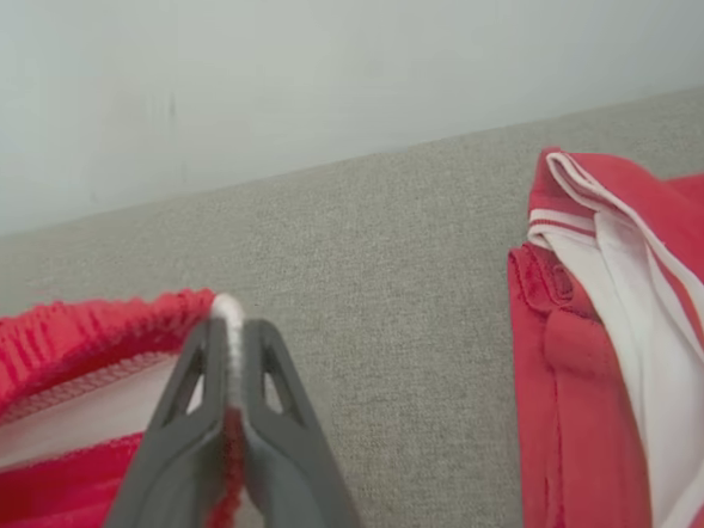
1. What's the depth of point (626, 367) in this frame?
167 millimetres or so.
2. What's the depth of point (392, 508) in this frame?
170 millimetres or so.
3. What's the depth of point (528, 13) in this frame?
455 millimetres or so.
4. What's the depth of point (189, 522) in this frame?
63 millimetres or so.
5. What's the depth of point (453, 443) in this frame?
182 millimetres or so.
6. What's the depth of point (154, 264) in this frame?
294 millimetres or so.
